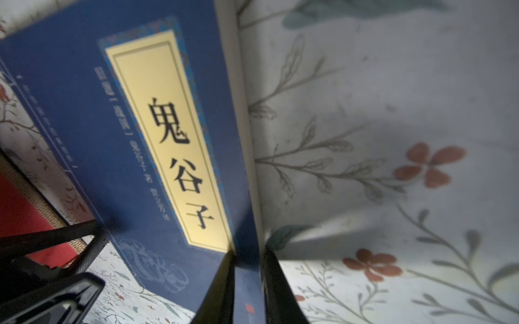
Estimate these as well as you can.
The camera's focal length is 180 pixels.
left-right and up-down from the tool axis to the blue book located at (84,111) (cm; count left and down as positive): [8.0, -6.8]
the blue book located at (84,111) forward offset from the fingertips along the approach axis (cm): 2.2
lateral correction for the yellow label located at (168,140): left
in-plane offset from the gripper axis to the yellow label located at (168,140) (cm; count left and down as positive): [3.4, -6.1]
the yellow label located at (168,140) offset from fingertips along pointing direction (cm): 0.6
